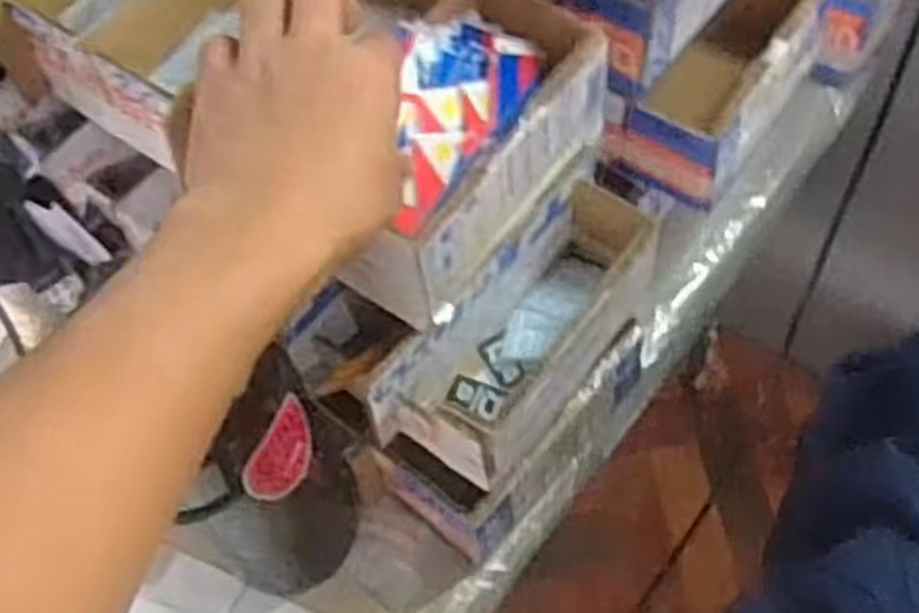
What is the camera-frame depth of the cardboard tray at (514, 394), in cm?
55.2
